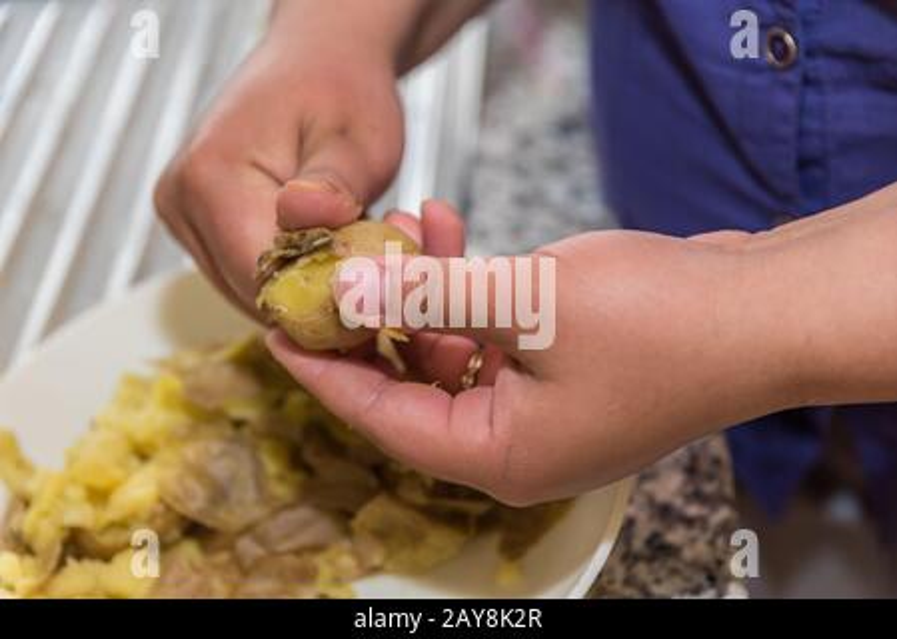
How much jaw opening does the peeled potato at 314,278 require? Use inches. Approx. 1.6 inches.
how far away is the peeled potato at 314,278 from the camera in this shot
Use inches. Approx. 20.7 inches.
